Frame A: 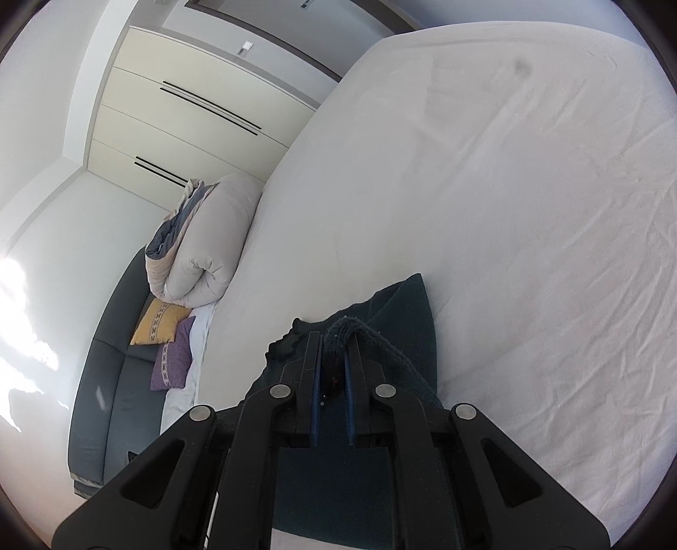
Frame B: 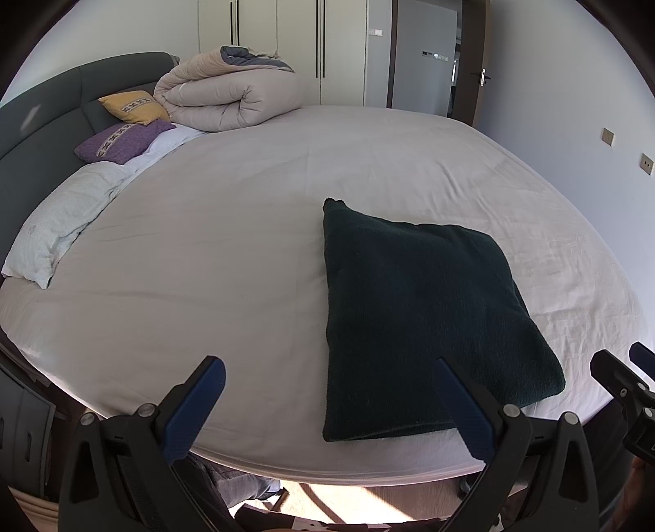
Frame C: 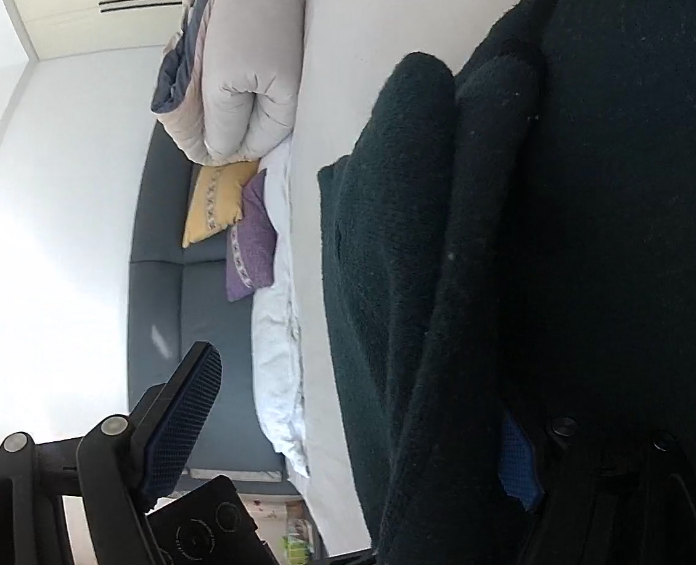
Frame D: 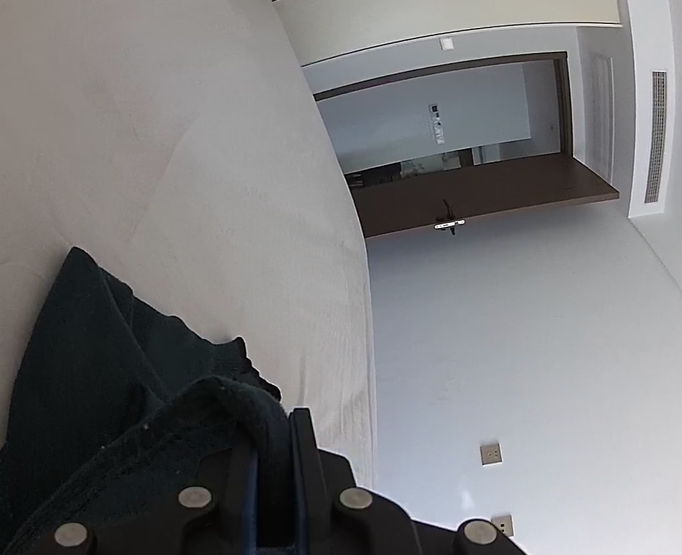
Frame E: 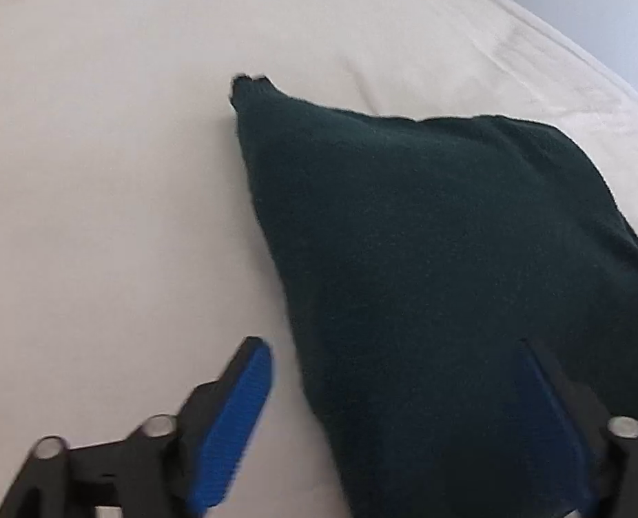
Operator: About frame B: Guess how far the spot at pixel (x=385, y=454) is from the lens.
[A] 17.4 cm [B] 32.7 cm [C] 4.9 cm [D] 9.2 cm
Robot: [A] 17.4 cm
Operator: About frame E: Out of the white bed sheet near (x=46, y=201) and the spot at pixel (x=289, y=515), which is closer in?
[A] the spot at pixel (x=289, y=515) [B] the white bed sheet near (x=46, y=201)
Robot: [A] the spot at pixel (x=289, y=515)
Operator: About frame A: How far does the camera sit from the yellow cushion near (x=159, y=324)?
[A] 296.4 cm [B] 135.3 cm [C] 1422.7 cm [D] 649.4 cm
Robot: [B] 135.3 cm
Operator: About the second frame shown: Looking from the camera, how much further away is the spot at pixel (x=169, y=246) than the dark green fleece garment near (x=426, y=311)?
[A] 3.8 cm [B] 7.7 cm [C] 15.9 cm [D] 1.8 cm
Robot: [C] 15.9 cm
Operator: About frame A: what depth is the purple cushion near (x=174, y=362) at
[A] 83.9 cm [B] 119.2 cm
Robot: [B] 119.2 cm
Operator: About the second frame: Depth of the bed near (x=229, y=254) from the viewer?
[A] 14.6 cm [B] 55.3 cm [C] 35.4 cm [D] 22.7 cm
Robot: [C] 35.4 cm
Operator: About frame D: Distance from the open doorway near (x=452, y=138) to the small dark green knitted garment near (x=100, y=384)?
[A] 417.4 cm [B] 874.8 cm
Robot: [A] 417.4 cm
